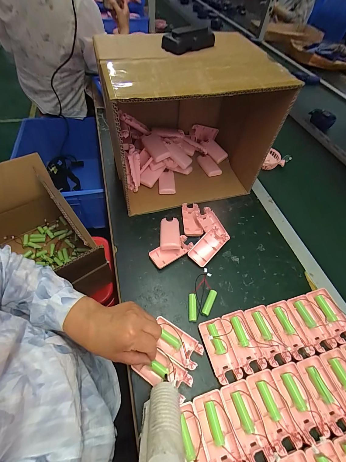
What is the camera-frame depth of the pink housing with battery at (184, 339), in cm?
37.0
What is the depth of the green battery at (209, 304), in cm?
42.1
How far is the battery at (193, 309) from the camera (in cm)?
41.4
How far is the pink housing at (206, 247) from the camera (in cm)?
48.5
